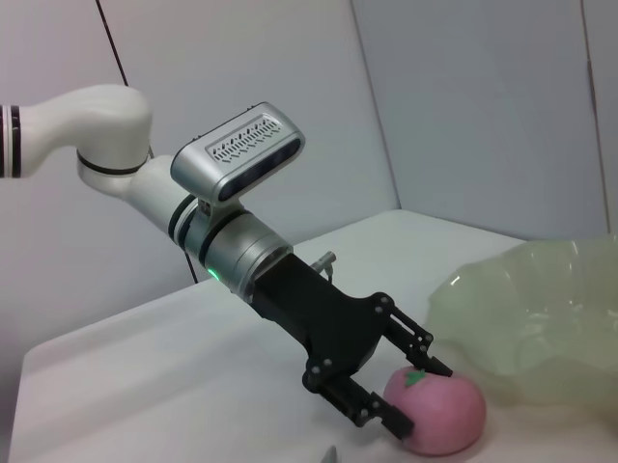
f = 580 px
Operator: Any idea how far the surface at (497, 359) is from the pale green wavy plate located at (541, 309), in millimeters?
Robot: Around 75 millimeters.
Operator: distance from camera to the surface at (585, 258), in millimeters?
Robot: Around 523 millimeters.
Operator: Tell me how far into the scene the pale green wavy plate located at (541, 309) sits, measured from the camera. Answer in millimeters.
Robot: Around 528 millimeters.
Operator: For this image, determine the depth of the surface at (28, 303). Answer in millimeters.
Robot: Around 828 millimeters.
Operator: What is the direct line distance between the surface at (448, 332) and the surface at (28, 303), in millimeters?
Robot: Around 618 millimeters.
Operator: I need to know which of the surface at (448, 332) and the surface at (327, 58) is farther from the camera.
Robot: The surface at (327, 58).
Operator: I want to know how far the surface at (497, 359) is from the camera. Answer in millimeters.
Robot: Around 487 millimeters.
